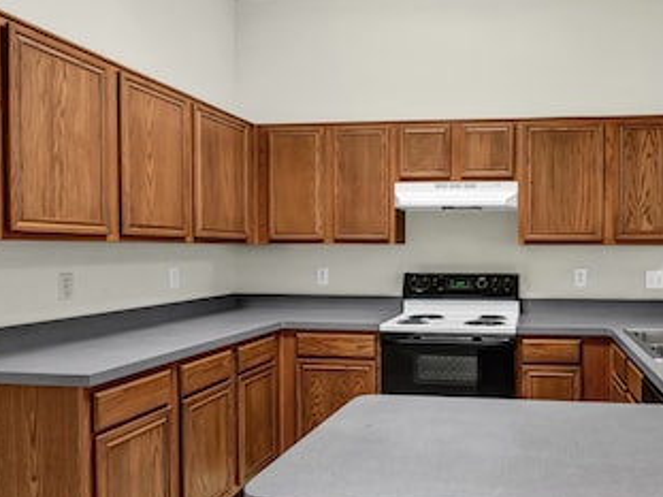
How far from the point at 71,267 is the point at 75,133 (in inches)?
28.4

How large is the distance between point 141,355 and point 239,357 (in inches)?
26.2

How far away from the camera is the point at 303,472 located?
1137 mm

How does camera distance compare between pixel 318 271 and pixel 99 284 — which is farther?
pixel 318 271

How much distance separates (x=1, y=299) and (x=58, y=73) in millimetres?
904

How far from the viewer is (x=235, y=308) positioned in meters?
4.18

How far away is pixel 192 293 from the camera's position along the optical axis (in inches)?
151

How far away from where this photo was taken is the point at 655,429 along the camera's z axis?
1.22 m

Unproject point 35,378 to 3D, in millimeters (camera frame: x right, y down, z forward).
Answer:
(-948, 440, 2224)

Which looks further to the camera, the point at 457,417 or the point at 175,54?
the point at 175,54

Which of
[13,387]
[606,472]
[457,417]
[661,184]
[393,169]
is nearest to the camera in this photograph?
[606,472]

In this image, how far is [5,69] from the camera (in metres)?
2.25

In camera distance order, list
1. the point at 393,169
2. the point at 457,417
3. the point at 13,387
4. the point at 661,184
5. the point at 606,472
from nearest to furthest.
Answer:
the point at 606,472 < the point at 457,417 < the point at 13,387 < the point at 661,184 < the point at 393,169

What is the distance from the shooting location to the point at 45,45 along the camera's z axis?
7.85 ft

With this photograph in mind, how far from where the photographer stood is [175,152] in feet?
10.3

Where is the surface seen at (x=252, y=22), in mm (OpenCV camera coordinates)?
(-475, -1516, 4201)

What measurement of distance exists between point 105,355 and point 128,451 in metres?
0.39

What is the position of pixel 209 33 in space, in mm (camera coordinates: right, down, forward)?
(-701, -1340, 3962)

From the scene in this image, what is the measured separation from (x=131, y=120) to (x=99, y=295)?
87cm

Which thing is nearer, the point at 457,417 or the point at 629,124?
the point at 457,417

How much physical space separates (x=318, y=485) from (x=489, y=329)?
2.17 metres

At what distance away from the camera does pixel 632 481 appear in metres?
0.96

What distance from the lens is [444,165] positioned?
11.2ft
